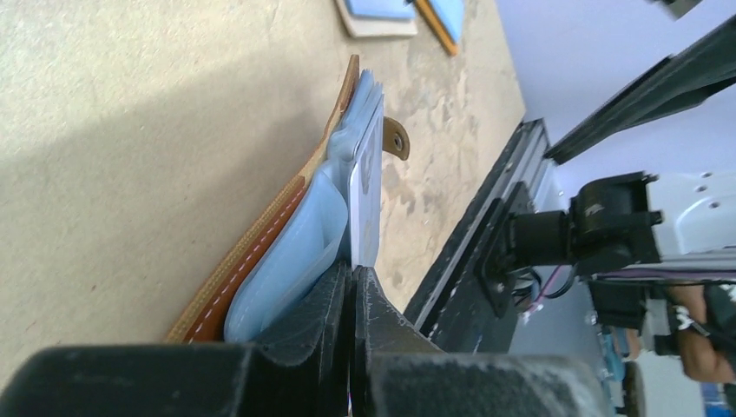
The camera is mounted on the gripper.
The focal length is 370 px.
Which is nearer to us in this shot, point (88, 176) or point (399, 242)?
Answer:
point (88, 176)
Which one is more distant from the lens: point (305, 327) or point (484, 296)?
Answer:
point (484, 296)
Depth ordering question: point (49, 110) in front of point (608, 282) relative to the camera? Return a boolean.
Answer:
True
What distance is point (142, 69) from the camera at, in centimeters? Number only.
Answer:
16
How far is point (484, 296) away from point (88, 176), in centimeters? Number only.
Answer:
35
